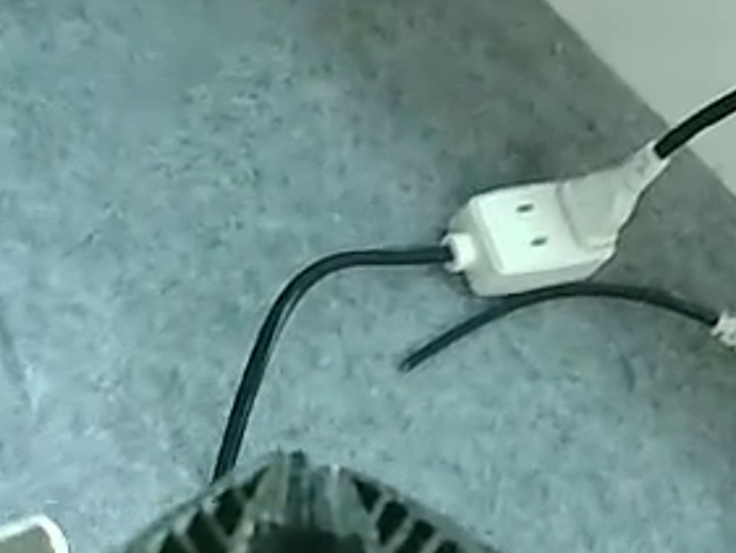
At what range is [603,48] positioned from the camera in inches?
17.49

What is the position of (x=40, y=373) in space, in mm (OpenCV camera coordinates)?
(-81, 24, 298)

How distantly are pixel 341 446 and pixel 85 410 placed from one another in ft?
0.23

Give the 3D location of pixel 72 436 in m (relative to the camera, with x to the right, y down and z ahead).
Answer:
(-0.073, 0.039, 0.294)

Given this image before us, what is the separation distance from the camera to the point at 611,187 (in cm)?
36.0

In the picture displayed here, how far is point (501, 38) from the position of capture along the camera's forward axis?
16.74 inches

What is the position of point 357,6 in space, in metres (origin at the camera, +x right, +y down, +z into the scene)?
(-0.004, -0.092, 0.400)

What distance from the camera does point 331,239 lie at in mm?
355

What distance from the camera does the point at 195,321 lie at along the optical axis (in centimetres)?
32.3

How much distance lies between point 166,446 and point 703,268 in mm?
212

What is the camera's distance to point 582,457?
1.184 ft

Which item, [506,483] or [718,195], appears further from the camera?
[718,195]

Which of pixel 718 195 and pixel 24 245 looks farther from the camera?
pixel 718 195

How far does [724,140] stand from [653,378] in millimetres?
106

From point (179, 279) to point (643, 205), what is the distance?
17.9cm

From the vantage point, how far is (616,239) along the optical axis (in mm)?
376

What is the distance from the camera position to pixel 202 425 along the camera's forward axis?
1.020ft

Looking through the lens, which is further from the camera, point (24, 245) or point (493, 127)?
point (493, 127)

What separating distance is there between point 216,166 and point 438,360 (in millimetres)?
88

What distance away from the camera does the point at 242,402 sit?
0.31 metres

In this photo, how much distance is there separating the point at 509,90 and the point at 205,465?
0.18 metres
